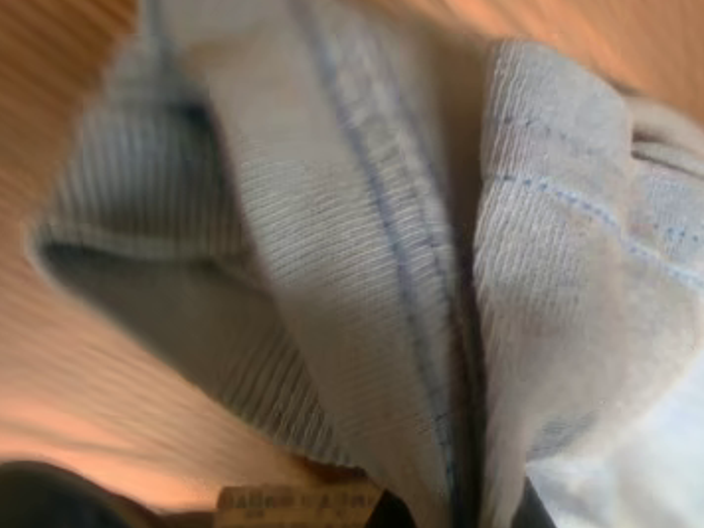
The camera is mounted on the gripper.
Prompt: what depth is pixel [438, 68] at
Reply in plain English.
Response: I'd estimate 159 mm.

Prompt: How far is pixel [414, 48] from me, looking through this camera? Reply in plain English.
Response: Approximately 157 mm.

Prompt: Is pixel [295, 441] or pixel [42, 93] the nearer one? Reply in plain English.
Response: Going with pixel [42, 93].

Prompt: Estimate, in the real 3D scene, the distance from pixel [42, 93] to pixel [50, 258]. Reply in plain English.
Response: Approximately 39 mm.

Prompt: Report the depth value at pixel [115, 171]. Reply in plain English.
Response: That's 163 mm.

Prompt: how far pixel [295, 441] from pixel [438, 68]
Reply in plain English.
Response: About 111 mm.

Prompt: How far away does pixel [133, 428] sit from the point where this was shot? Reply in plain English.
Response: It's roughly 188 mm from the lens.

